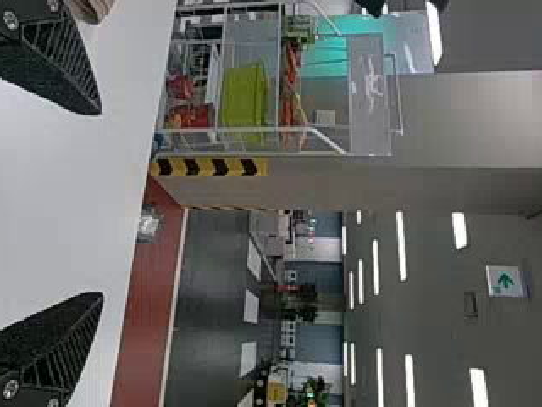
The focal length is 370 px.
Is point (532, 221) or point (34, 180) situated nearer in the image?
point (34, 180)

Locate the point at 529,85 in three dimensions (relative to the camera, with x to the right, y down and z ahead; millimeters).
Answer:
(1565, -716, 2327)

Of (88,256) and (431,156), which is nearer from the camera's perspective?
(88,256)

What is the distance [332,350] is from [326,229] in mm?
3487

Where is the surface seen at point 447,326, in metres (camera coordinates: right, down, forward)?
(2.073, 1.447, 4.458)

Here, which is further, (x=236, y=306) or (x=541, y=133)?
(x=236, y=306)

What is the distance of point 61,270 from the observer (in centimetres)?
37.3

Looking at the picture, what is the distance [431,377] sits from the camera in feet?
16.263

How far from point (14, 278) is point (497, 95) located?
2673mm

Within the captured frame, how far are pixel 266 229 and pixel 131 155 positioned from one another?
258.83 inches

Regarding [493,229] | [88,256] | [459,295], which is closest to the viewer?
[88,256]

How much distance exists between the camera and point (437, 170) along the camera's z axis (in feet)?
7.391

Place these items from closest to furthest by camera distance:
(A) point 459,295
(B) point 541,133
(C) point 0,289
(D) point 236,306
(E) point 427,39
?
(C) point 0,289 < (B) point 541,133 < (E) point 427,39 < (A) point 459,295 < (D) point 236,306

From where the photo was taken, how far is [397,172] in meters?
2.307

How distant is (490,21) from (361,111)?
278.2 centimetres

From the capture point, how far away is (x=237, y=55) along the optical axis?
2.167m

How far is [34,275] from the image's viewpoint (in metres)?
0.334

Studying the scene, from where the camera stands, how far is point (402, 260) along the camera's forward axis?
21.260 feet

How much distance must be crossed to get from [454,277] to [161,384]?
3.340m

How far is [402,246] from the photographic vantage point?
6500 millimetres

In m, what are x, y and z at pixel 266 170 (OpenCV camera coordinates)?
(-0.032, -0.212, 2.376)

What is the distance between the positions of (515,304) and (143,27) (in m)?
3.491

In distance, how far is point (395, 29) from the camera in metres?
2.771
